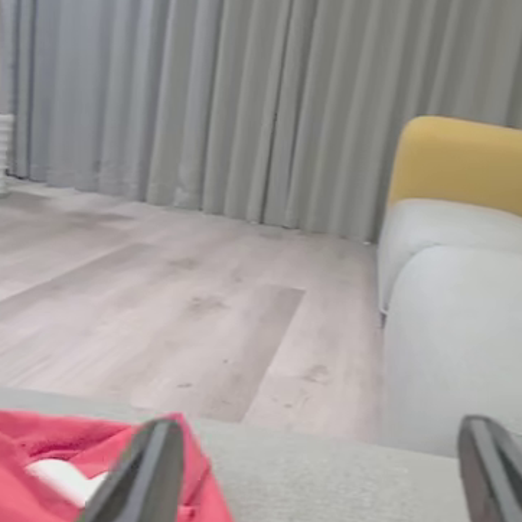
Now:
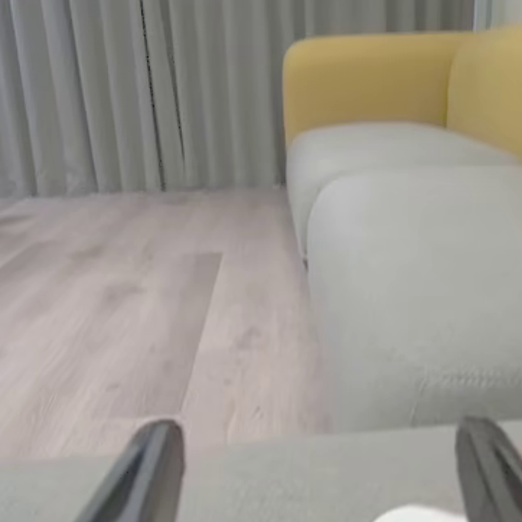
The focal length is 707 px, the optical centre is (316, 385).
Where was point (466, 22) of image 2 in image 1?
out of view
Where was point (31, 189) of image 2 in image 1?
[140, 194]
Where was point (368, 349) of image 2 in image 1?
[439, 396]
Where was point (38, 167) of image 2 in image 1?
[152, 176]
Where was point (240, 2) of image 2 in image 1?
[374, 69]
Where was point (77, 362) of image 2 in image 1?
[155, 356]
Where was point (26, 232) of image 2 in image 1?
[129, 232]
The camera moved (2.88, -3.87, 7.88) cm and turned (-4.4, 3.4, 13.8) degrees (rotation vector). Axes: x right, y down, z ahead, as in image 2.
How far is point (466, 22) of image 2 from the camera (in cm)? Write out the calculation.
Same point in image 1: out of view, so can't triangulate
Depth ≈ 331.5 cm
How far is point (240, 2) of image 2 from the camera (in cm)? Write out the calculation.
Same point in image 1: (374, 69)
Lens distortion: small
Without the rotation = (374, 69) rotated by (4.4, -3.4, -13.8) degrees = (247, 2)
Parallax in x = 247 − 240 = 7 px, too small to triangulate
Depth ≈ 322.3 cm
